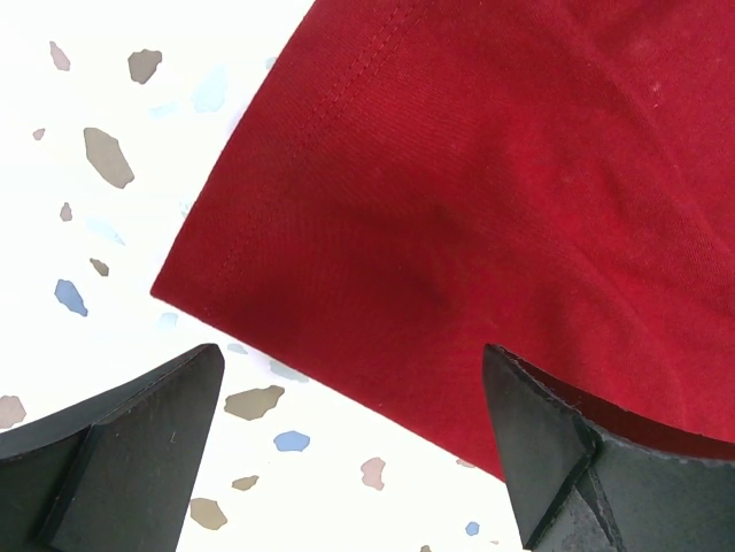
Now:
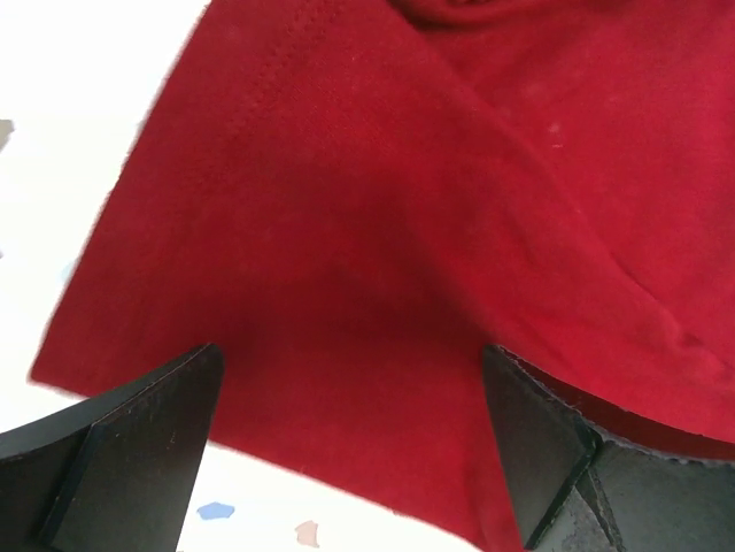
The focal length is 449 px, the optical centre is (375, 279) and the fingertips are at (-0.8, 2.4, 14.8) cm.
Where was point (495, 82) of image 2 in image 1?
[607, 37]
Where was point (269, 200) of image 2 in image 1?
[381, 139]
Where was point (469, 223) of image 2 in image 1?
[566, 172]
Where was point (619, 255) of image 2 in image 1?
[709, 214]
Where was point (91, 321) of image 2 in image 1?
[207, 243]
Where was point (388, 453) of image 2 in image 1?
[461, 398]
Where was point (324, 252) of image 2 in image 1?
[426, 193]
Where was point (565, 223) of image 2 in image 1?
[661, 178]
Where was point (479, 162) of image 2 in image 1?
[584, 113]
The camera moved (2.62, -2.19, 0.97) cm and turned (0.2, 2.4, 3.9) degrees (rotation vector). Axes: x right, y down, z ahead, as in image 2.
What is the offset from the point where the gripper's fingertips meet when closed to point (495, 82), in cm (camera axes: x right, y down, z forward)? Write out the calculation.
Same point in image 1: (607, 37)
Lens distortion: small
Without the rotation = (607, 37) rotated by (-0.2, -2.4, -3.9) degrees = (567, 29)
Shift in x = 567 - 495 = 72 px
Pixels from centre = 567 - 375 = 192 px
Depth = (focal length * move right - pixels from centre * move ahead) / shift = (449 * 2.62 - 192 * 0.97) / 72 = (1176.38 - 186.24) / 72 = 990.14 / 72 = 13.8 cm
Right of the camera = (x - centre x) * depth / focal length = (495 - 375) * 13.8 / 449 = 3.7 cm
Down from the camera = (y - centre y) * depth / focal length = (82 - 279) * 13.8 / 449 = -6.1 cm
From the fingertips = (right, down, depth) - fingertips = (3.7, -6.1, 13.8) - (-0.8, 2.4, 14.8) = (4.5, -8.5, -1.0) cm
Between the fingers? no
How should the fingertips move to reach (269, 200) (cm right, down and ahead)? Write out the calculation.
Same point in image 1: (381, 139)
Lens distortion: small
Without the rotation = (381, 139) rotated by (-0.2, -2.4, -3.9) degrees = (353, 141)
Shift in x = 353 - 269 = 84 px
Pixels from centre = 353 - 375 = -22 px
Depth = (focal length * move right - pixels from centre * move ahead) / shift = (449 * 2.62 - (-22) * 0.97) / 84 = (1176.38 - (-21.34)) / 84 = 1197.72 / 84 = 14.3 cm
Right of the camera = (x - centre x) * depth / focal length = (269 - 375) * 14.3 / 449 = -3.4 cm
Down from the camera = (y - centre y) * depth / focal length = (200 - 279) * 14.3 / 449 = -2.5 cm
From the fingertips = (right, down, depth) - fingertips = (-3.4, -2.5, 14.3) - (-0.8, 2.4, 14.8) = (-2.6, -4.9, -0.5) cm
Between the fingers? no
